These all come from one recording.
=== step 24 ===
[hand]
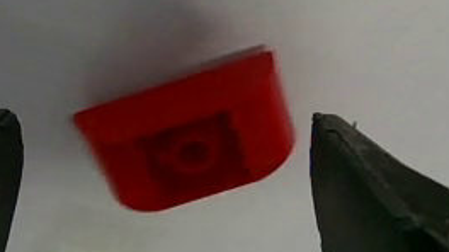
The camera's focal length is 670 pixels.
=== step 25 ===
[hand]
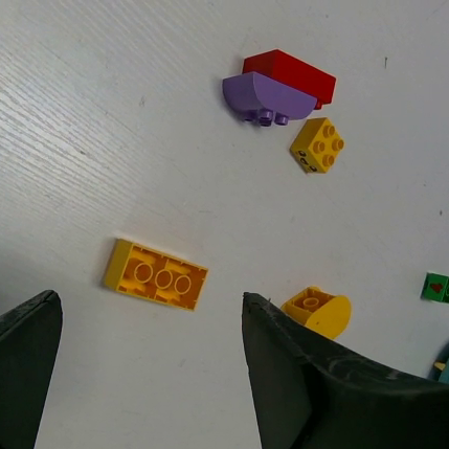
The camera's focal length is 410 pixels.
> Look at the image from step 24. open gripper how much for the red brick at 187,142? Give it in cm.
Approximately 3.7 cm.
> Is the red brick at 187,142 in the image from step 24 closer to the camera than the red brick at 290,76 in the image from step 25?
Yes.
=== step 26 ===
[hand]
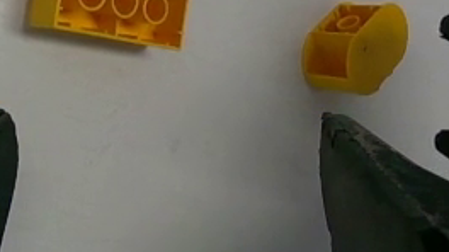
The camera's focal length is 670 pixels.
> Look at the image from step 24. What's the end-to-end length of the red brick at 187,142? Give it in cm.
Approximately 5.7 cm.
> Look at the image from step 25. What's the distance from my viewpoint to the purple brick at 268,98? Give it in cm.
Approximately 27.4 cm.
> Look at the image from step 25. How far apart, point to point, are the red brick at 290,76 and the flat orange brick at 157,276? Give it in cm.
Approximately 16.4 cm.
